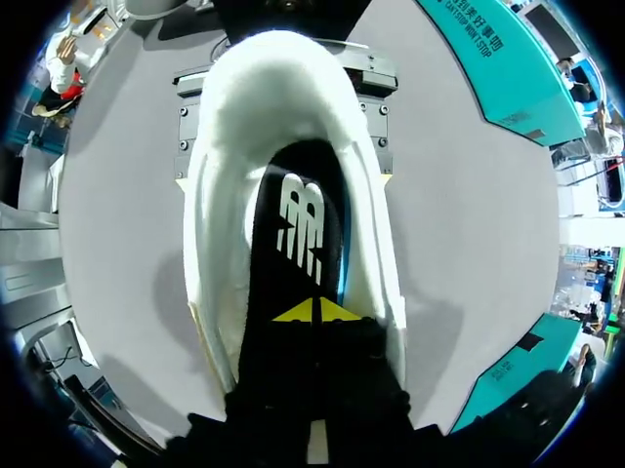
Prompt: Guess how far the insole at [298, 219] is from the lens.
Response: ~10.9 cm.

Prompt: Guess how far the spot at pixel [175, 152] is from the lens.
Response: ~14.0 cm.

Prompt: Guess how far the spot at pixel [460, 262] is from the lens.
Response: ~17.4 cm.

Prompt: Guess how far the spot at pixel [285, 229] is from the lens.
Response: ~10.9 cm.

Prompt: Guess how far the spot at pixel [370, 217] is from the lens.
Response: ~6.9 cm.

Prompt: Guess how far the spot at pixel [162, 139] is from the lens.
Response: ~13.8 cm.

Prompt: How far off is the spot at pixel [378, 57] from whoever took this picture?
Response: ~8.4 cm.

